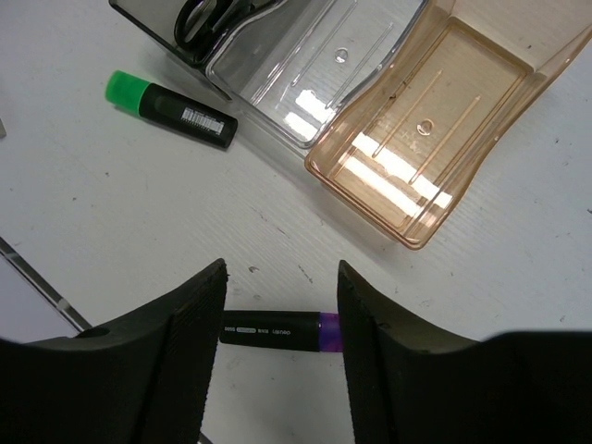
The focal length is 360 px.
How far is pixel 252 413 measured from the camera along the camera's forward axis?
267mm

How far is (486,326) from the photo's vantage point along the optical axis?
0.805ft

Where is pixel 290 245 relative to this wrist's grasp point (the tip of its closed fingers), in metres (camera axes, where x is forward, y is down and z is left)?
(0.117, -0.003, -0.002)

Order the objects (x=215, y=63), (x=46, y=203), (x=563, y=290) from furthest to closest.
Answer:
(x=46, y=203) > (x=563, y=290) > (x=215, y=63)

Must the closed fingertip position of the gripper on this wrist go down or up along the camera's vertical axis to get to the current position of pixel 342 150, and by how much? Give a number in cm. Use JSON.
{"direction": "up", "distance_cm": 7.2}

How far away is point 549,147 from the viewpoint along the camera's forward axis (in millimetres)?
244

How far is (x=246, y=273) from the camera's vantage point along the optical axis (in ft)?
0.888

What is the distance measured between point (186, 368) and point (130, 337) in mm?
26

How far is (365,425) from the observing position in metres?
0.084

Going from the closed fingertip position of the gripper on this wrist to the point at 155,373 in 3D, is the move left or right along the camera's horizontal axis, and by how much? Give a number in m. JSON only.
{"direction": "left", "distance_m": 0.022}

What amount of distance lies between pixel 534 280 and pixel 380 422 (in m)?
0.223

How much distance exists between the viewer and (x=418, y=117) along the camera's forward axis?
0.256m

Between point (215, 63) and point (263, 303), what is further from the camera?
point (263, 303)

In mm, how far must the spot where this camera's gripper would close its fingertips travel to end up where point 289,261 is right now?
117

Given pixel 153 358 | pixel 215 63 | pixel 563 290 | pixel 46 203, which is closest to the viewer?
pixel 153 358

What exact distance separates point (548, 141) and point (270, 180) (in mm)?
194

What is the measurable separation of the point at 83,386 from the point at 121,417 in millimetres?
15

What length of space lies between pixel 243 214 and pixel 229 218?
11 mm

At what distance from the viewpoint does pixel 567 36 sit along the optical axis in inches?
9.62

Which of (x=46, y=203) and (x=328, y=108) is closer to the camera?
(x=328, y=108)

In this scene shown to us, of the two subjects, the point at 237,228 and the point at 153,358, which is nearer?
the point at 153,358

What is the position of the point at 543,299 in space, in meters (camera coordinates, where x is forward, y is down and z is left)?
(0.241, 0.048, -0.166)

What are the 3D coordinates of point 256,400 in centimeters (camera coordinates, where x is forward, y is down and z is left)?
(26.6, 12.8, 2.9)

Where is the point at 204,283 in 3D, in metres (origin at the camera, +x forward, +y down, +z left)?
(0.115, 0.018, 0.029)

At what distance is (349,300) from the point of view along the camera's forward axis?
0.354 feet

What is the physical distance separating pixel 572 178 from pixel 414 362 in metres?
0.260

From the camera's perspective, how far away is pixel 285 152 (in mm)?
269
